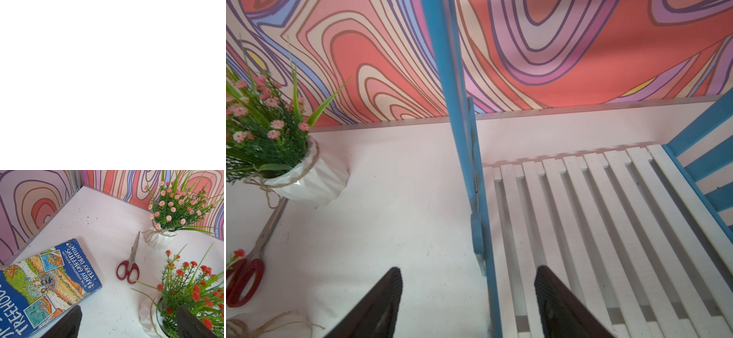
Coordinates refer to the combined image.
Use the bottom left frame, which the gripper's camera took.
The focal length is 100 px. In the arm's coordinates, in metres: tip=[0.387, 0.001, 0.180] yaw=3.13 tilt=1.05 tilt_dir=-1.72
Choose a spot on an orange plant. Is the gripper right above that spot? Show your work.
Orange plant: at (196, 297)
Going straight down, the gripper lands at: (109, 318)
Offset right in the image ~ 0.079 m
Offset up in the image ~ 0.013 m
Image right, in the arm's axes = (cos(yaw), sin(yaw)) = (cos(3.13), sin(3.13)) = (-1.000, 0.012)
Image up, in the arm's axes = (-sin(yaw), cos(yaw)) = (-0.012, -1.000)
Move = offset right * image right + offset up * image up = 0.079 * (-1.000, 0.012) + 0.013 * (-0.012, -1.000) = (-0.079, -0.012) m
Target = tip + move = (0.387, 0.001) + (-0.079, -0.012) = (0.308, -0.011) m
Length of the move = sqrt((-0.079)**2 + (-0.012)**2) = 0.080 m
Lined up (within 0.02 m)? 0.080 >= 0.02, so no
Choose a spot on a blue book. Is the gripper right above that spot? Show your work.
Blue book: at (33, 281)
Going straight down, the gripper lands at: (109, 318)
Offset right in the image ~ -0.160 m
Offset up in the image ~ 0.058 m
Image right, in the arm's axes = (cos(yaw), sin(yaw)) = (cos(3.13), sin(3.13)) = (-1.000, 0.012)
Image up, in the arm's axes = (-sin(yaw), cos(yaw)) = (-0.012, -1.000)
Move = offset right * image right + offset up * image up = -0.160 * (-1.000, 0.012) + 0.058 * (-0.012, -1.000) = (0.159, -0.060) m
Target = tip + move = (0.387, 0.001) + (0.159, -0.060) = (0.546, -0.059) m
Length of the move = sqrt(0.159**2 + (-0.060)**2) = 0.170 m
Lined up (within 0.02 m)? 0.170 >= 0.02, so no
